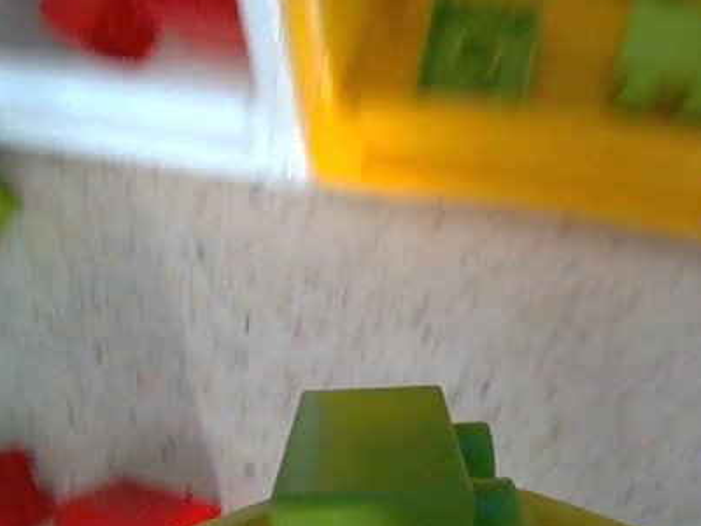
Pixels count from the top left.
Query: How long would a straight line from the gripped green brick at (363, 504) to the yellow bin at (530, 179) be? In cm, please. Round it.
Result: 12 centimeters
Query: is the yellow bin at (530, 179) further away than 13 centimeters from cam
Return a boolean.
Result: True
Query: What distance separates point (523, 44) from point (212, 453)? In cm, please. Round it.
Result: 16 centimeters
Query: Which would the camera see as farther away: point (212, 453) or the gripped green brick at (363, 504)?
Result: Point (212, 453)
